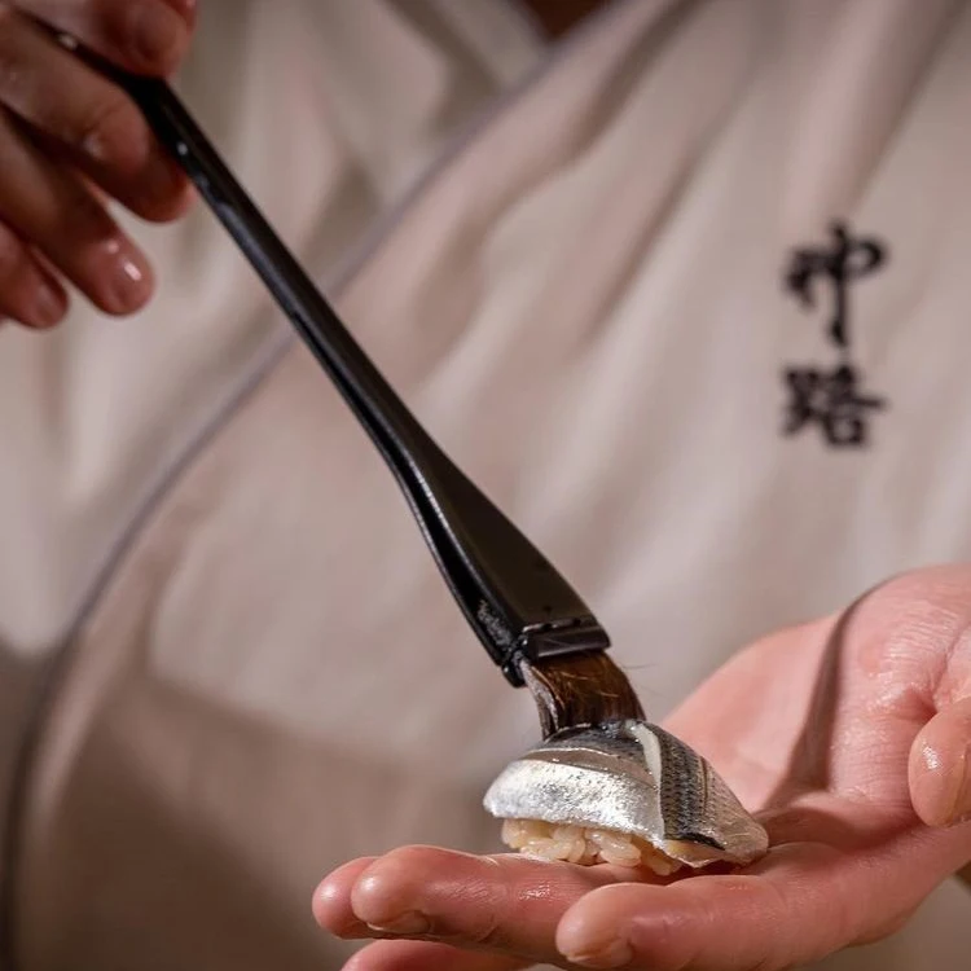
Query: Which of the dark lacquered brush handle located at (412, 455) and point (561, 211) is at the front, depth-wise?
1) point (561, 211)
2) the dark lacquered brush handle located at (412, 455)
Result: 2
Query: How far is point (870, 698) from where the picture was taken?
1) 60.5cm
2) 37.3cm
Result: 2
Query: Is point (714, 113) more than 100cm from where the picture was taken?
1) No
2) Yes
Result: 1
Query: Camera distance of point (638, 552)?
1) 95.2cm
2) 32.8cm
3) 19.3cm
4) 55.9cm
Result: 4
